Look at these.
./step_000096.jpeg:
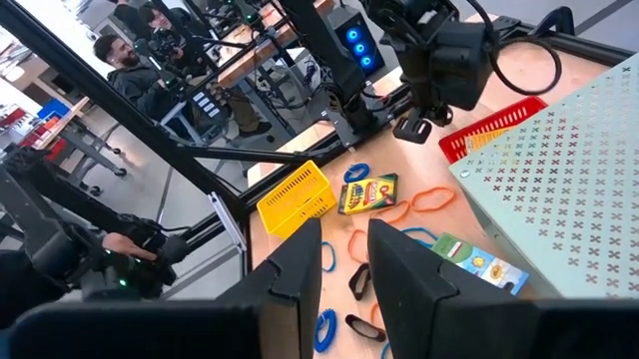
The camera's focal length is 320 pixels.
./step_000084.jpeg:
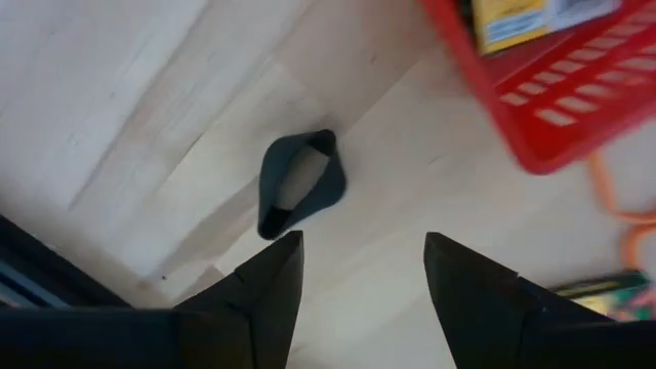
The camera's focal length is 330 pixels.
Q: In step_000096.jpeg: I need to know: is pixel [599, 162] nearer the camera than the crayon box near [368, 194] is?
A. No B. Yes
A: B.
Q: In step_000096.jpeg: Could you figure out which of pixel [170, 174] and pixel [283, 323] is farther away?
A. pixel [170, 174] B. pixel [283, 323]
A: A.
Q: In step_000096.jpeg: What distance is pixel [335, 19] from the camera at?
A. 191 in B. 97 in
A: B.
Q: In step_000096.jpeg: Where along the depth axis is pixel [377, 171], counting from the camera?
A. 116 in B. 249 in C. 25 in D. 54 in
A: C.
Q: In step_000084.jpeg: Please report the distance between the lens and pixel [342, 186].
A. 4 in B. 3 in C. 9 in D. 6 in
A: D.
